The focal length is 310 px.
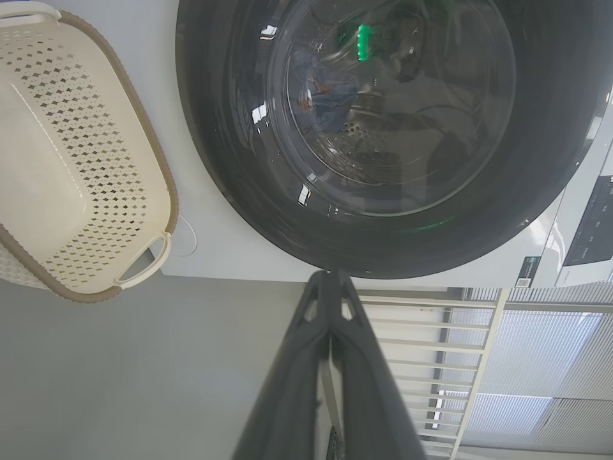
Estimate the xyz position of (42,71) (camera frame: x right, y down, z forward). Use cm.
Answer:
(-31.0, -18.7, 37.4)

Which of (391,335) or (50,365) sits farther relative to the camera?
(391,335)

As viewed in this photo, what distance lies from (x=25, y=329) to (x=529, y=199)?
63.3cm

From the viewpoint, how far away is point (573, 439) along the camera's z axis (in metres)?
1.713

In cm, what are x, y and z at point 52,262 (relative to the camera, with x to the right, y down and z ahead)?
(-32.0, 4.2, 41.5)

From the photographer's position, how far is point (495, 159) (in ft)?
1.140

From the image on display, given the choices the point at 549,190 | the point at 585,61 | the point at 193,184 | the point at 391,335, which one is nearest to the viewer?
the point at 585,61

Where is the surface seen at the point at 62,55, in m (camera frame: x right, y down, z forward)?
(-0.275, -0.197, 0.357)

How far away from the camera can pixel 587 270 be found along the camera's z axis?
42.4 cm

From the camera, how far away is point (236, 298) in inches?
37.38

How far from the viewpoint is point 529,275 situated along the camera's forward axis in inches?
17.36

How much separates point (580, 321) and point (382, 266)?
1391 millimetres

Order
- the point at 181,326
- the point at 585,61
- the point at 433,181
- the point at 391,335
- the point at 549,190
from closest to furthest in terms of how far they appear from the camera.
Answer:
the point at 585,61, the point at 549,190, the point at 433,181, the point at 181,326, the point at 391,335

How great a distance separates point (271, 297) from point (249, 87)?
96.9 cm

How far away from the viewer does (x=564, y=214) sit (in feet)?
1.230

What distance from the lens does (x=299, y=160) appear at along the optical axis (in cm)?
42.6

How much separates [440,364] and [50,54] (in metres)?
1.703

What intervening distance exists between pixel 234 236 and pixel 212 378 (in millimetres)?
502

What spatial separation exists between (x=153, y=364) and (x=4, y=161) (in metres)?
0.421

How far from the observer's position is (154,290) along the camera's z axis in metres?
0.626

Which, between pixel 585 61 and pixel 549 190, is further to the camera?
pixel 549 190

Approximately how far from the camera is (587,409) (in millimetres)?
1535

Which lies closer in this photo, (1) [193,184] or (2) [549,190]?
(2) [549,190]
